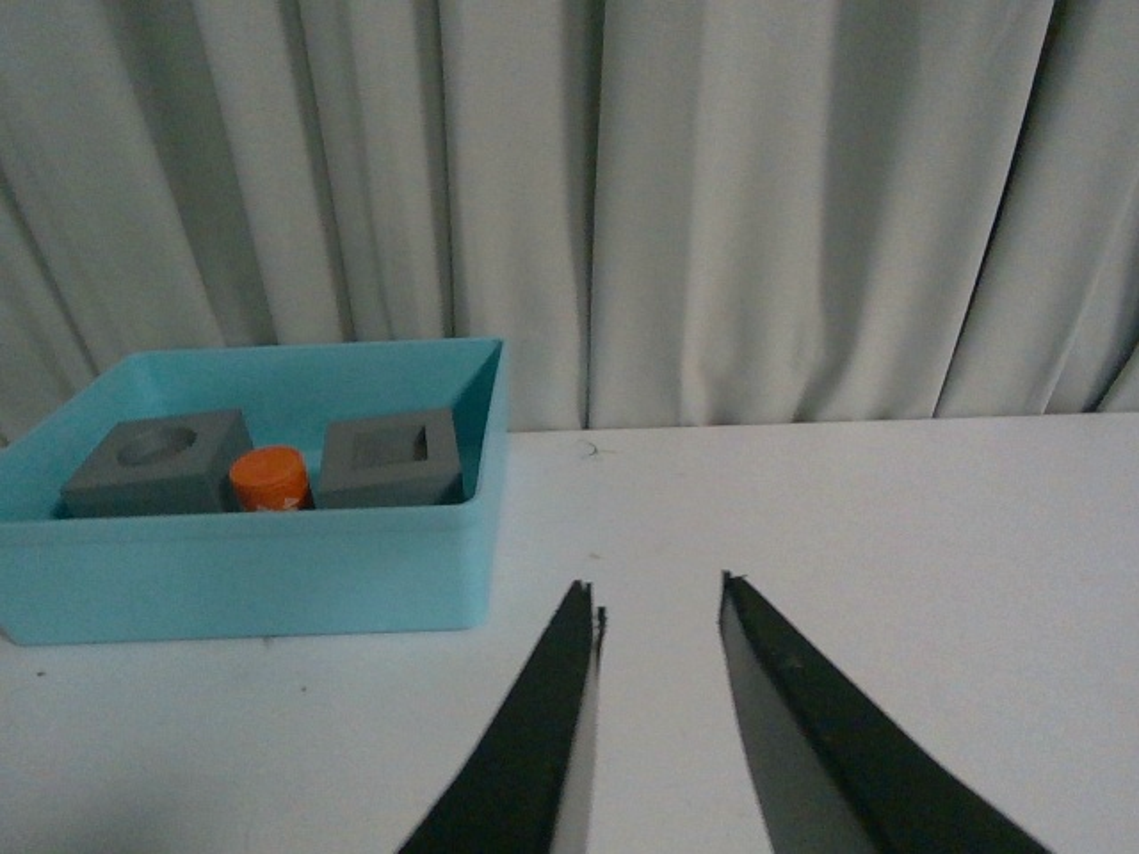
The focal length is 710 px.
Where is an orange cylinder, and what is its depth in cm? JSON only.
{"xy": [271, 479], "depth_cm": 45.9}
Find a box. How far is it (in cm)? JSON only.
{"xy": [374, 568], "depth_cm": 41.3}
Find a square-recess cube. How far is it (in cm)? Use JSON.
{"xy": [155, 467], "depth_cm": 46.7}
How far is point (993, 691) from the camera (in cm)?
40.4
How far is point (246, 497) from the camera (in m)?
0.461
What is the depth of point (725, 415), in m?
0.663
